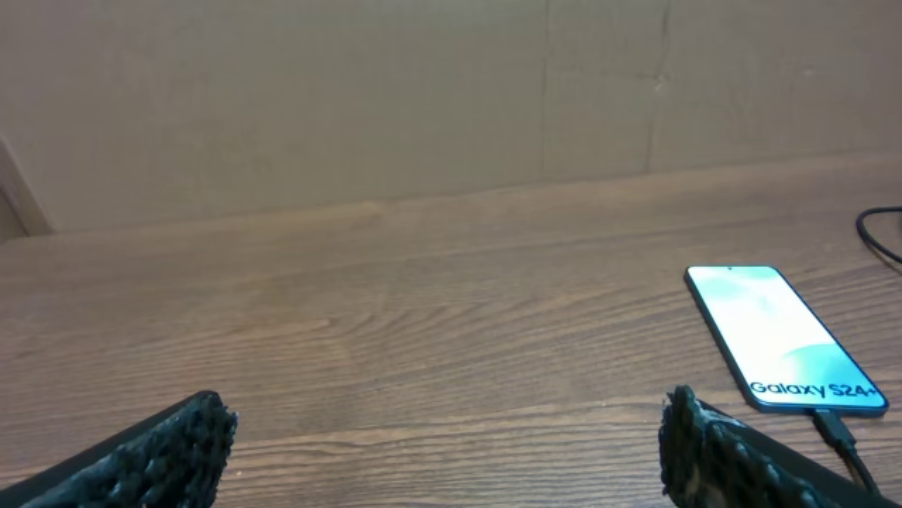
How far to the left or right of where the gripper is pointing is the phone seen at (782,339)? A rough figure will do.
Right by 0.24 meters.
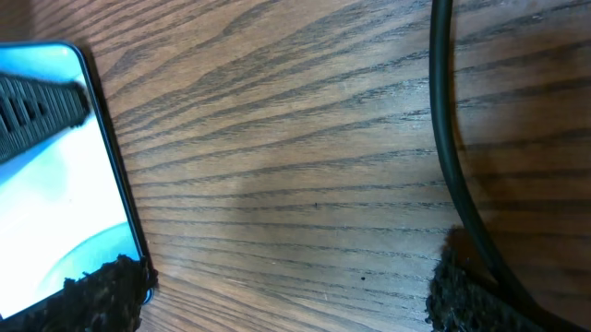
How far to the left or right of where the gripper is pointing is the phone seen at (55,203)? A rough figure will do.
Left by 0.13 meters.
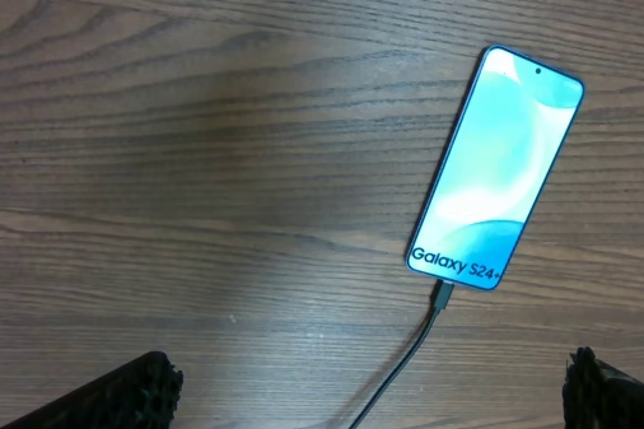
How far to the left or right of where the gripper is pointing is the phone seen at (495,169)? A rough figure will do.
Right by 0.08 meters.
